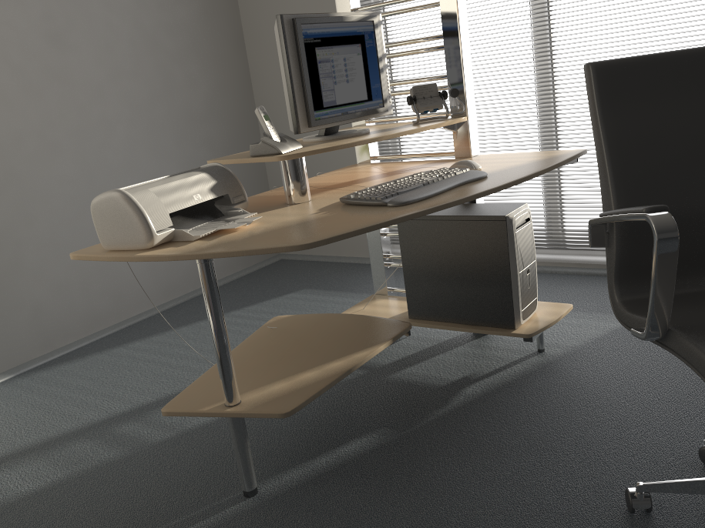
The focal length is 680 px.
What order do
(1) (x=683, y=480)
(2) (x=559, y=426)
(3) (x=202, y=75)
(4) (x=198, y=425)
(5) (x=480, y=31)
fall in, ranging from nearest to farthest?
(1) (x=683, y=480), (2) (x=559, y=426), (4) (x=198, y=425), (5) (x=480, y=31), (3) (x=202, y=75)

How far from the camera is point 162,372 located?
9.47ft

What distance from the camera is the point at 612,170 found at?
154cm

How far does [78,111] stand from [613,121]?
265 cm

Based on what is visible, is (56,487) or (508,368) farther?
(508,368)

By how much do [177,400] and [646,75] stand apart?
1.47m

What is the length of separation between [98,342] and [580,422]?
235 centimetres

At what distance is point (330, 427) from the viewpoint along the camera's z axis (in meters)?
2.24

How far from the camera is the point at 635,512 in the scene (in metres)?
1.63

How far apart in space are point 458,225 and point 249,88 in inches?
89.3

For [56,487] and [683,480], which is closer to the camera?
[683,480]

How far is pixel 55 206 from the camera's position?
10.6ft

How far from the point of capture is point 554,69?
132 inches

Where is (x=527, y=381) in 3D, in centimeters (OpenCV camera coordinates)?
(60, 40, 236)

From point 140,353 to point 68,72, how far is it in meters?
1.39

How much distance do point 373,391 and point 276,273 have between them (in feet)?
6.09

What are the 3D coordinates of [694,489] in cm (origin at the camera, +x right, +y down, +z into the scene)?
(78, 51, 156)

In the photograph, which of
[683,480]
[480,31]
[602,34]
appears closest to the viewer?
[683,480]

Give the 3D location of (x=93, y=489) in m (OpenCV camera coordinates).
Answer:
(-0.78, 0.68, 2.07)

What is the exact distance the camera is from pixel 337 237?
5.32 feet

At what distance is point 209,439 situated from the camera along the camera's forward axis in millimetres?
2271

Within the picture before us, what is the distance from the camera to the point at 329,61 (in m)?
2.29
